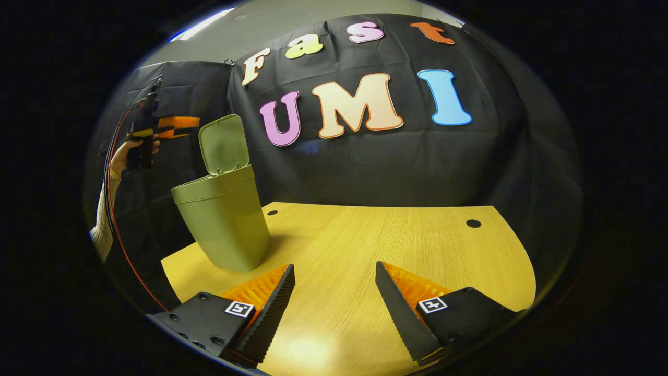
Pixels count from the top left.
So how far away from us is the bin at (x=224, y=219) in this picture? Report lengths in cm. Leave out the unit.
31.6

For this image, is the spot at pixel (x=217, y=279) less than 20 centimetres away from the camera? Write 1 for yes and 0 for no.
0

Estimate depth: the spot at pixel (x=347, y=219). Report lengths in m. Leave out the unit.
0.574

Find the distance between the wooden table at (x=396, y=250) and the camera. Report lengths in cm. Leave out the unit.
36.8

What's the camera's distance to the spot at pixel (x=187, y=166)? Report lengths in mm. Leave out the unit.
700

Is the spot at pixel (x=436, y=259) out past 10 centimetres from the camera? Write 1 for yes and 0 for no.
1

